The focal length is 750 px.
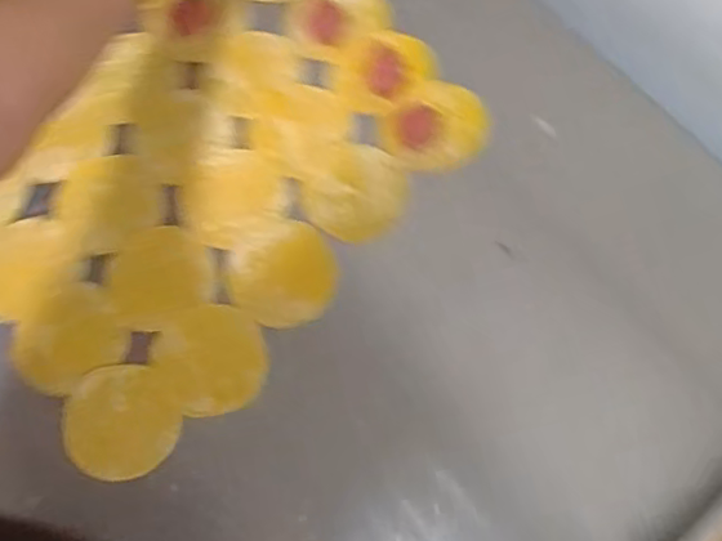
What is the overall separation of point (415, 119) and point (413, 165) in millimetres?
38

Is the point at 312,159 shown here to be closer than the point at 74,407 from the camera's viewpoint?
No

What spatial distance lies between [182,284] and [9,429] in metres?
0.164

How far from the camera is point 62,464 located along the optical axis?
54.4 cm

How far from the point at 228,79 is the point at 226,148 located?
66mm

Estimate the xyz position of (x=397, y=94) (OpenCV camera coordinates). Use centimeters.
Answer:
(3.1, -14.6, 62.3)

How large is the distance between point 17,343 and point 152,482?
0.152 m

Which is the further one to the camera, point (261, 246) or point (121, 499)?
point (261, 246)

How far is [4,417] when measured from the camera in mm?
556

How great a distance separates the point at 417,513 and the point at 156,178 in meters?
0.332

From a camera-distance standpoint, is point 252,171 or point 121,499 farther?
point 252,171

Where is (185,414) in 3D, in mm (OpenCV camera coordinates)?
(-129, 106, 552)

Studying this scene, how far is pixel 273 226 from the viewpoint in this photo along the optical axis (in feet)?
1.958

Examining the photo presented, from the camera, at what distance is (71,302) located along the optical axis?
57.6 centimetres

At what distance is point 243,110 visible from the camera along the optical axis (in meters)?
0.634

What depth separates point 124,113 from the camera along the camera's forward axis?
63.0 centimetres

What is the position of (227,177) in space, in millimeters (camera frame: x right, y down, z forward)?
(-109, -76, 614)

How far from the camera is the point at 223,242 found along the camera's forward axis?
0.594 meters

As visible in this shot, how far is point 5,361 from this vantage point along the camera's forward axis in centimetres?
56.7

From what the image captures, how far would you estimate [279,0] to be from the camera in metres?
0.664

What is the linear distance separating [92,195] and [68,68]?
21.5 centimetres
